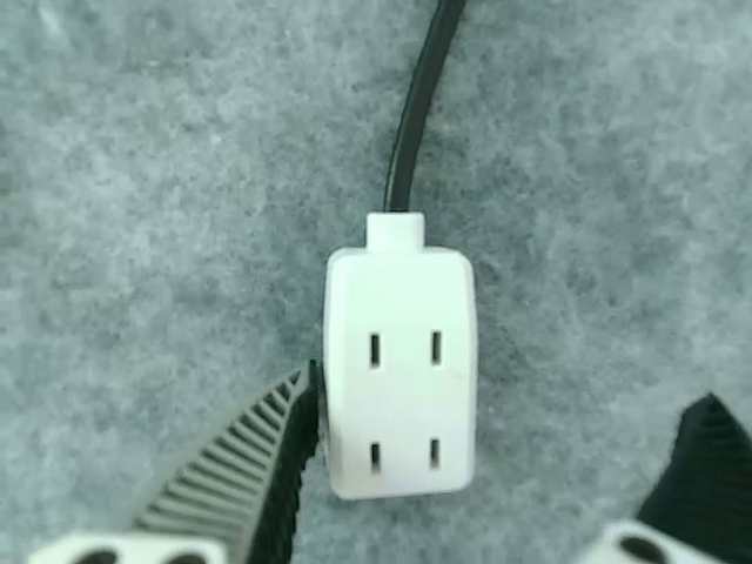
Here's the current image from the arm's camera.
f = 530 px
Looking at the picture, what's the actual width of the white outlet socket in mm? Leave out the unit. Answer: 29
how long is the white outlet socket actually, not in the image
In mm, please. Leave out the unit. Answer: 53
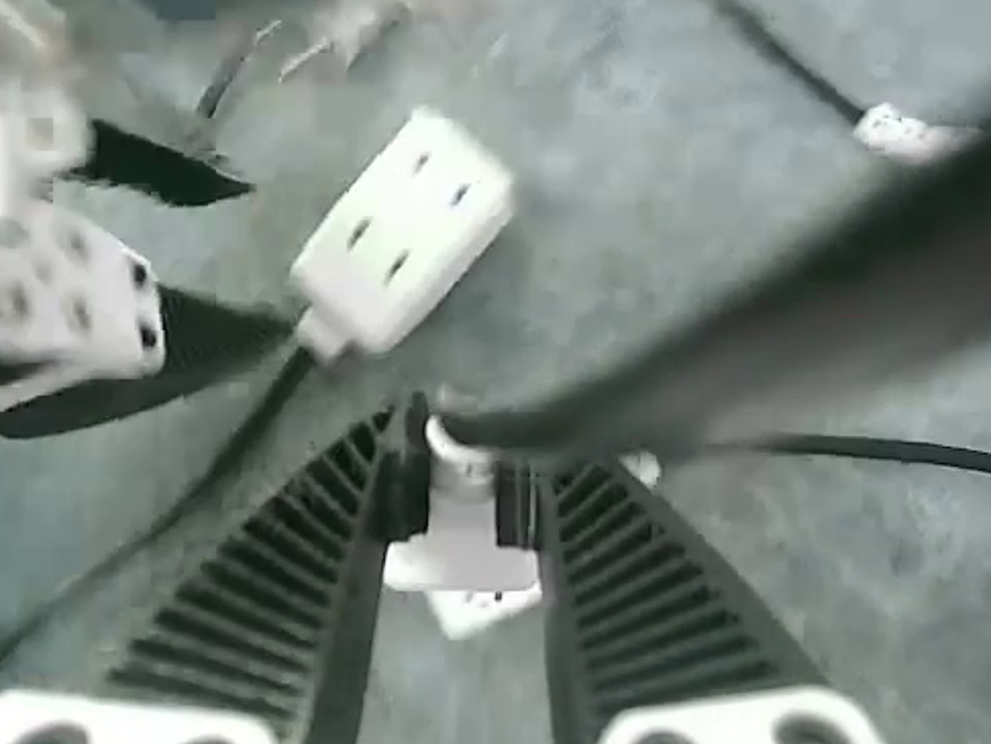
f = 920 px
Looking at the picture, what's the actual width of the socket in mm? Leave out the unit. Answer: 34
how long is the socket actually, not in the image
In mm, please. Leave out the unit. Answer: 65
